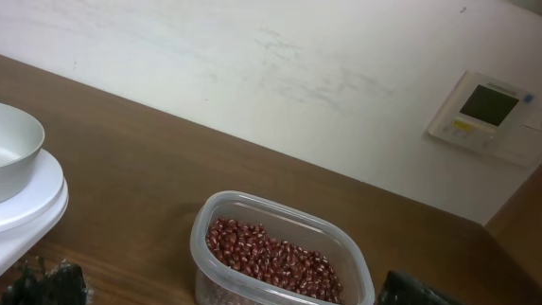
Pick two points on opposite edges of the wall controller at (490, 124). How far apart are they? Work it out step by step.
True size ~ 12.9 cm
Endpoints: (480, 153), (506, 83)
Size in pixels = sqrt((506 - 480)**2 + (153 - 83)**2) = 75 px
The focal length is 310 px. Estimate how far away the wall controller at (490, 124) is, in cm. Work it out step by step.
Distance from the camera = focal length * true size / size in pixels = 310 * 12.9 / 75 = 53.3 cm
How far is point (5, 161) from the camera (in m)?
0.289
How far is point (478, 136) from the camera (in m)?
0.570
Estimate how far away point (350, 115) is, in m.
0.587
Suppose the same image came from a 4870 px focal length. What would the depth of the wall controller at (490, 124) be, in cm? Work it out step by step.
Distance from the camera = focal length * true size / size in pixels = 4870 * 12.9 / 75 = 837.6 cm
